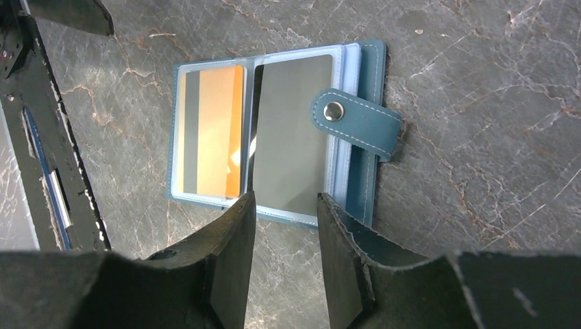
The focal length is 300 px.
Question: What's nearer the camera in this picture, the surface at (x=525, y=97) or the surface at (x=305, y=249)?
Answer: The surface at (x=525, y=97)

Question: Based on this photo, what's the distance between the surface at (x=83, y=44) and the surface at (x=349, y=80)? In cm, please. No need to be exact.
Answer: 30 centimetres

Question: Tell me the distance from the camera to the surface at (x=411, y=49). In cm, please. No need to be exact.
Answer: 15 centimetres

Question: camera to the surface at (x=349, y=80) distance pls
In cm, please. No need to be exact.
Answer: 15 centimetres

Question: quick q: the surface at (x=391, y=94) farther from cam than the surface at (x=110, y=310)? Yes or no?
Answer: Yes

Question: Checking: how far is the surface at (x=83, y=44) from my camera right now? In cm, please. No need to be exact.
Answer: 30 centimetres

